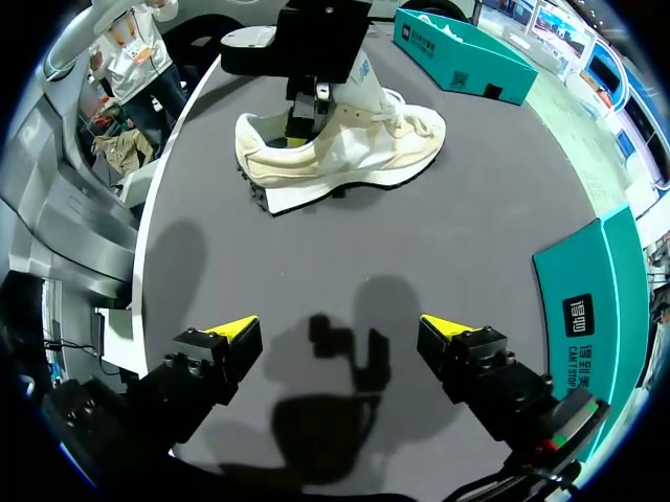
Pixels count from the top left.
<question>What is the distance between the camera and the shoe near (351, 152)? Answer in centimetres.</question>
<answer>22 centimetres</answer>
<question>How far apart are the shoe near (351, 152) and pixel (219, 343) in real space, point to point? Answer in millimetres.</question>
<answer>207 millimetres</answer>
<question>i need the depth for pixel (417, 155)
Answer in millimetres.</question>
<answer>258 millimetres</answer>
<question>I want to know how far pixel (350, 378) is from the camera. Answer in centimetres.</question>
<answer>21 centimetres</answer>
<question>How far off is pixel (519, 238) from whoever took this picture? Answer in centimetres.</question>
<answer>25 centimetres</answer>
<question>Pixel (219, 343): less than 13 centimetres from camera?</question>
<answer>yes</answer>
